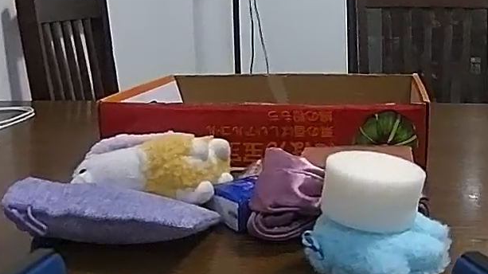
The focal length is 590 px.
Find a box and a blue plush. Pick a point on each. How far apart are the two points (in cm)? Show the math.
Box: pixel (267, 124), depth ≈ 54.8 cm
Blue plush: pixel (379, 256), depth ≈ 31.1 cm
Gap across the image ≈ 9.0 cm
Depth gap = 54.8 − 31.1 = 23.7 cm
Distance = √(gap across the image² + depth gap²) = √(9.0² + 23.7²) = 25.4 cm
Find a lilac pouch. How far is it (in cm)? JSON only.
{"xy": [108, 220], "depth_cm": 36.4}
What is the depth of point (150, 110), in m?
0.567
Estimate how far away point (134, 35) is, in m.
1.777
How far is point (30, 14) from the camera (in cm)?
111.2
